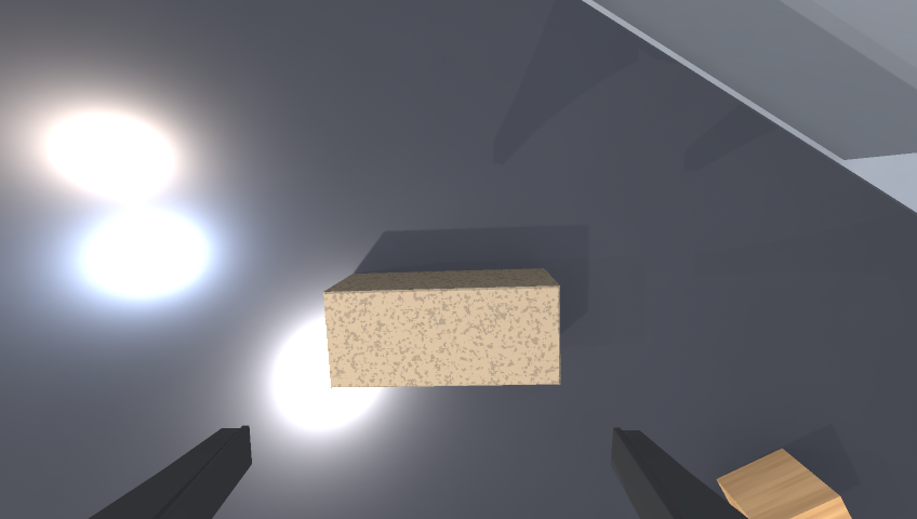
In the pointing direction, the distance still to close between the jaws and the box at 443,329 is 9.1cm.
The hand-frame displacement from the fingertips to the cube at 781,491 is 16.4cm right, 9.1cm down and 10.4cm forward.
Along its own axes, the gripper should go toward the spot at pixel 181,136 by 13.6cm left and 8.1cm up.
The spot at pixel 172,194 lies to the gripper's left.
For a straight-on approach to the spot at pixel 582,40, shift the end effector 6.6cm right and 12.5cm up.
